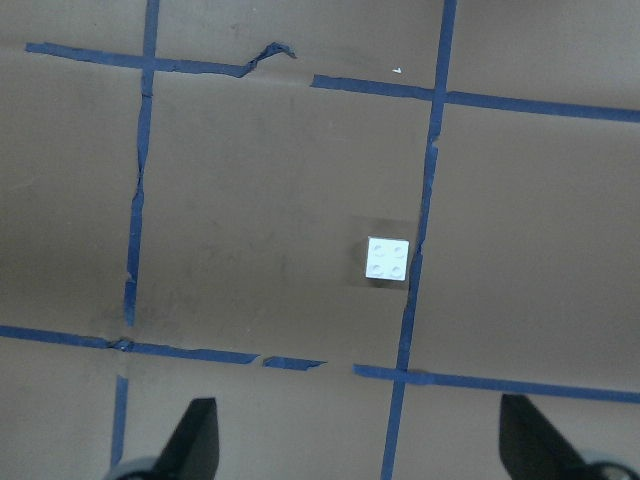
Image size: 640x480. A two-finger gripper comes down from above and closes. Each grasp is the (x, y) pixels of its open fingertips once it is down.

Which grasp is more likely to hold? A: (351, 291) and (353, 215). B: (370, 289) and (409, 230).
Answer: B

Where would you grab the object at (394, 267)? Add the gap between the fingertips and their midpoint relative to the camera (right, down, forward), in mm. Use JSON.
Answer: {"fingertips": [[352, 254], [416, 260]], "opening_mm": 54, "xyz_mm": [49, 17, 388]}

